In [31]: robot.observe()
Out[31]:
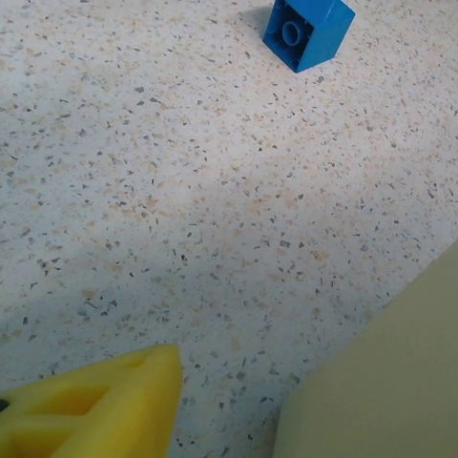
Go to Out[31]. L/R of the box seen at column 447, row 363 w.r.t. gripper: right
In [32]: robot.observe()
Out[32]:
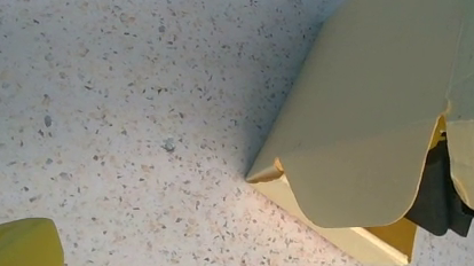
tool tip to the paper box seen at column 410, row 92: 11.6 centimetres
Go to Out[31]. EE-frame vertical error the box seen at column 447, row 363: up 2.5 centimetres
